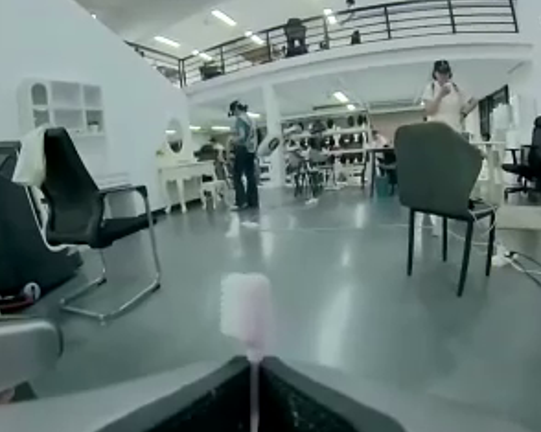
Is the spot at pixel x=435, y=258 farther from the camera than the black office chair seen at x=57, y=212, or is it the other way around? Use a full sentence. Measured from the camera, the farther of the spot at pixel x=435, y=258 and the black office chair seen at x=57, y=212 is the spot at pixel x=435, y=258.
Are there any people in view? Yes, there are.
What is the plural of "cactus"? The plural of "cactus" is "cacti" or "cactuses".
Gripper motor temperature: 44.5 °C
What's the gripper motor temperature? The gripper motor temperature is 44.5 °C.
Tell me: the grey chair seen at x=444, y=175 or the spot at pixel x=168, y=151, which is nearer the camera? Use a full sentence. Between the grey chair seen at x=444, y=175 and the spot at pixel x=168, y=151, the one closer to the camera is the grey chair seen at x=444, y=175.
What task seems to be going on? Holding up a small pale pink object
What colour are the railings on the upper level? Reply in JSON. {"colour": "black"}
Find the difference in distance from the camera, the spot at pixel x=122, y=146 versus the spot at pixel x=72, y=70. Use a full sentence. Subtracting the depth of the spot at pixel x=72, y=70 from that of the spot at pixel x=122, y=146 gives 0.73 meters.
